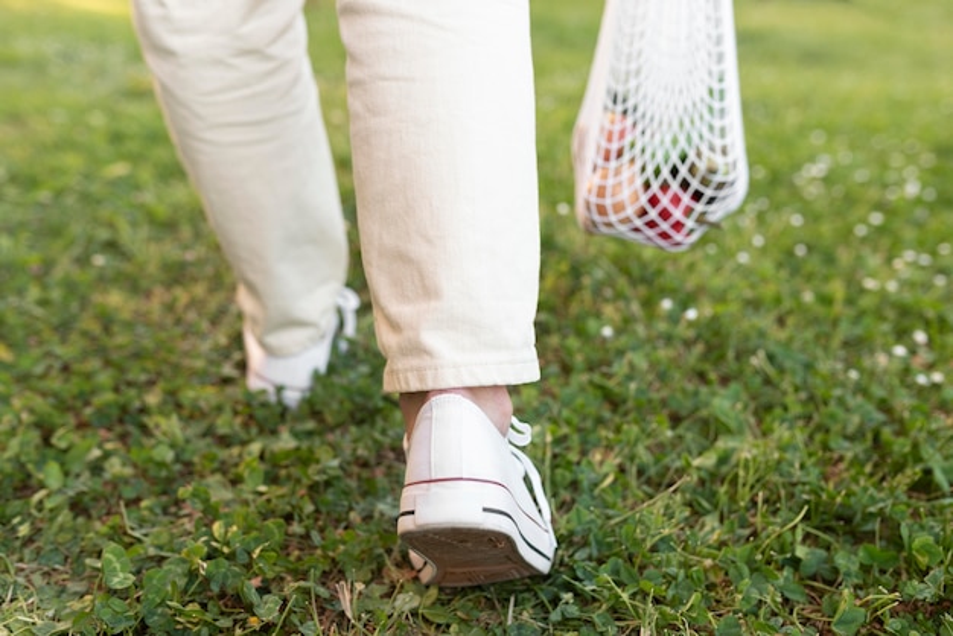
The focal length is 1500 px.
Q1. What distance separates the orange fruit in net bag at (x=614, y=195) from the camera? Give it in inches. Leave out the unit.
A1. 45.4

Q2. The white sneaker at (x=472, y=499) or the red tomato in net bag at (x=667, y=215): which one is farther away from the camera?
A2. red tomato in net bag

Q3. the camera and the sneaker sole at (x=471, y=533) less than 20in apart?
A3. Nope

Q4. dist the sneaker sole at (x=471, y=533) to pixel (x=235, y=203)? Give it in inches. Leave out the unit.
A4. 15.0

